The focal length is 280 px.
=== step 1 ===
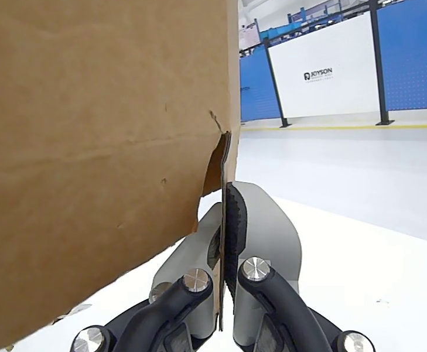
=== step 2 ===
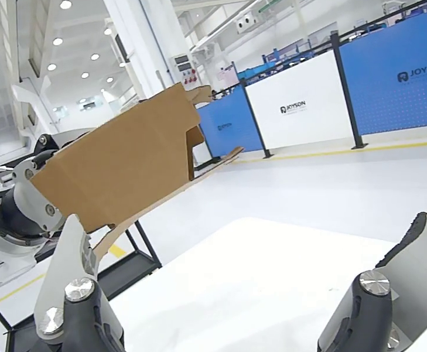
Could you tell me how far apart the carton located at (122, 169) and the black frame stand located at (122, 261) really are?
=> 1.51 m
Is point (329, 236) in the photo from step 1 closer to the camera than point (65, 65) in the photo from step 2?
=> yes
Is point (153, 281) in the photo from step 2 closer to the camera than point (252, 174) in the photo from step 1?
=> yes
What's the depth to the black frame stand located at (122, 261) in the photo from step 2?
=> 1.60 m
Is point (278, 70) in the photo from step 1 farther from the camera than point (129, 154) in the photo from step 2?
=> yes
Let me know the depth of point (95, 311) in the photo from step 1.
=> 0.48 m
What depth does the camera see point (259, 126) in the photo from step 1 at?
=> 4.20 m
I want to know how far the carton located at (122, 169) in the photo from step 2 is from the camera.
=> 0.24 m
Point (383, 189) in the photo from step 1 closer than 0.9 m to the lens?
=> no
